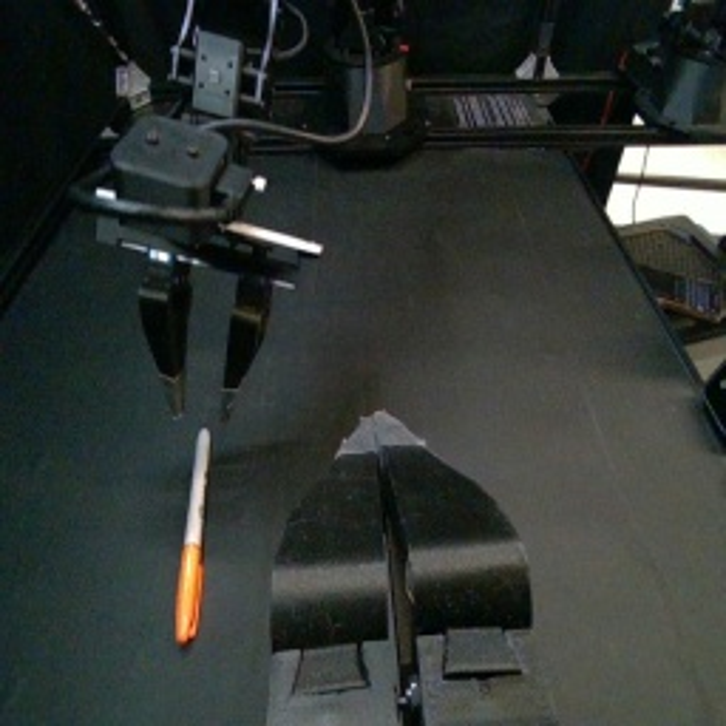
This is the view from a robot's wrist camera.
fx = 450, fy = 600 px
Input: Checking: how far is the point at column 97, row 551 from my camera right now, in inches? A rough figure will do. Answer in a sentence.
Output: The point at column 97, row 551 has a depth from the camera of 14 inches.
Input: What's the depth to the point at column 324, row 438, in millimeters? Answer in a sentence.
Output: The point at column 324, row 438 lies at roughly 422 millimeters from the camera.
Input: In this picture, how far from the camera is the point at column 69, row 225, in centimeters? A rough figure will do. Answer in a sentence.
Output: The camera sees the point at column 69, row 225 at a depth of 62 centimeters.
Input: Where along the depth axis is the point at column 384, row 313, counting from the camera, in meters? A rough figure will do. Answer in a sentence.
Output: The distance between the lens and the point at column 384, row 313 is 0.51 meters.
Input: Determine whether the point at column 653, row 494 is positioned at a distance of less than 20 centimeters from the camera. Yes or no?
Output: no
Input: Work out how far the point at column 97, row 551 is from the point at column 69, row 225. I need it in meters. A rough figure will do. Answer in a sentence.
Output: The segment joining the point at column 97, row 551 and the point at column 69, row 225 has a length of 0.42 meters.
